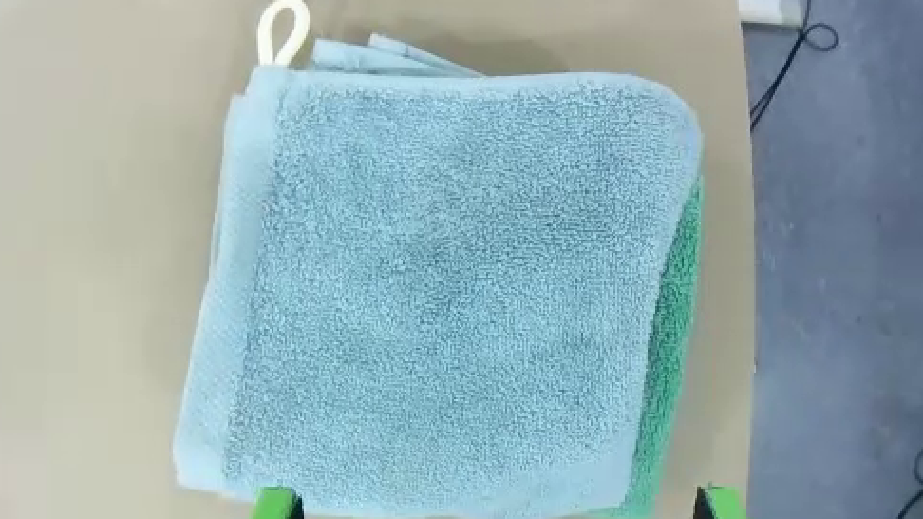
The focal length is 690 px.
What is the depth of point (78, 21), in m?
0.286
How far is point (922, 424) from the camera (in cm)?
123.8
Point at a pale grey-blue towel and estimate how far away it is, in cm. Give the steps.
Location: (445, 303)
Edge pixels: (213, 257), (690, 327)
Span in the image = sqrt((690 - 213)^2 + (327 - 257)^2) = 482 px
True span ≈ 19.4 cm
Distance = focal length * true span / span in the image = 690 * 19.4 / 482 = 27.8 cm
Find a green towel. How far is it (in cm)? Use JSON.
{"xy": [673, 333], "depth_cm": 27.8}
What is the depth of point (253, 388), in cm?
24.8
